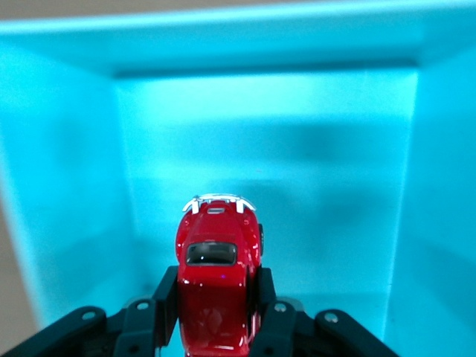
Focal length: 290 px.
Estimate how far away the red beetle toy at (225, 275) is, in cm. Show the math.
Actual size ≈ 3.8 cm
Opposite edges: (178, 275), (256, 275)
Size in pixels = 256 − 178 = 78 px
Distance = focal length × actual size ÷ size in pixels = 290 × 3.8 ÷ 78 = 14.1 cm
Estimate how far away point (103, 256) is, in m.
0.207
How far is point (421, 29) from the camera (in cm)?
11.8
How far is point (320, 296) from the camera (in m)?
0.247
